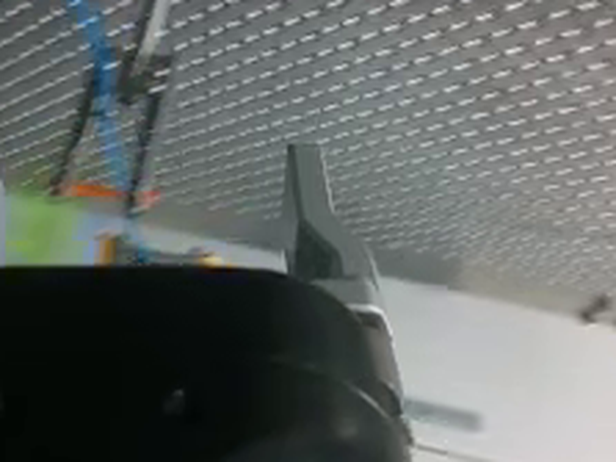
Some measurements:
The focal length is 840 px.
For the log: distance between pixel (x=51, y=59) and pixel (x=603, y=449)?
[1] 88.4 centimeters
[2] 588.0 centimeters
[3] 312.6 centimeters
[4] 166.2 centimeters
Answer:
1
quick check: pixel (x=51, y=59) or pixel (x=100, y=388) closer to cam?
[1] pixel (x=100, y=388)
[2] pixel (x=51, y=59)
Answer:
1
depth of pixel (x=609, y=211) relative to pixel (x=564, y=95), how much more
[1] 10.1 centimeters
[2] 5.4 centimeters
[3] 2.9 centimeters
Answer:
1
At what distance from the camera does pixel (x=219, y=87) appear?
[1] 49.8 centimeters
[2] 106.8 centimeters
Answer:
1
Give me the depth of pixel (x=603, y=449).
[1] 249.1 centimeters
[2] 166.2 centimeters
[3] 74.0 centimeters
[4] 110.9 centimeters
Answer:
4
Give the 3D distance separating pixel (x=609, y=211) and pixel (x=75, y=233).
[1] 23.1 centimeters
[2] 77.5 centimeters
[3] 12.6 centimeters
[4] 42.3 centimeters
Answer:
4
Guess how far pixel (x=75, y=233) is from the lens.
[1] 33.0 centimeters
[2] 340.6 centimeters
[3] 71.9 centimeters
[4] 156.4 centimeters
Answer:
3
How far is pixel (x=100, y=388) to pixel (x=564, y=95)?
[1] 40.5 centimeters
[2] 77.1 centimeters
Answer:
1
